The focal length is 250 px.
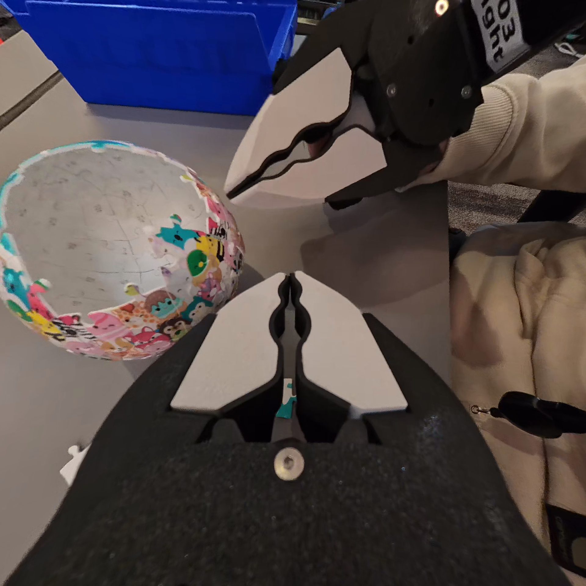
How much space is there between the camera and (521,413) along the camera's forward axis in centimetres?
17.7

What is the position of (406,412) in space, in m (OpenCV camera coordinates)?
(0.029, 0.030, 0.062)

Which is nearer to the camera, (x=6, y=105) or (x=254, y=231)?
(x=254, y=231)

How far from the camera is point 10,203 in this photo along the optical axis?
104 mm

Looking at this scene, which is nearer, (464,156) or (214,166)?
(464,156)

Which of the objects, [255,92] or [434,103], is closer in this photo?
[434,103]

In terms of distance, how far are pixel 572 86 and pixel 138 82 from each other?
44.8 centimetres

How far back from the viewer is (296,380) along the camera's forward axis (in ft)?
0.257

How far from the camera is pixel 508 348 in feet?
0.740

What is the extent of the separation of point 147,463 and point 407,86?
0.188 meters

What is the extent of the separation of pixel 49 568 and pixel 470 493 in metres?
0.075

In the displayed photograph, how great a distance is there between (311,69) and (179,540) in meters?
0.180

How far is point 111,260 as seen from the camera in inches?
4.26

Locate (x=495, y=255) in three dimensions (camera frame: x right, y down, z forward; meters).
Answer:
(0.242, -0.045, 0.294)

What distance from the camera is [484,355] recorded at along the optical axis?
0.760 ft

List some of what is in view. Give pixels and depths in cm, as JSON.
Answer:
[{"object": "puzzle ball", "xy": [196, 263], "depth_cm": 12.2}, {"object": "blue bin", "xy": [158, 54], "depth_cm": 28.2}]

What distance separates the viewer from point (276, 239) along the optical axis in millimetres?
252

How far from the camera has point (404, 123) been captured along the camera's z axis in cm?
13.4
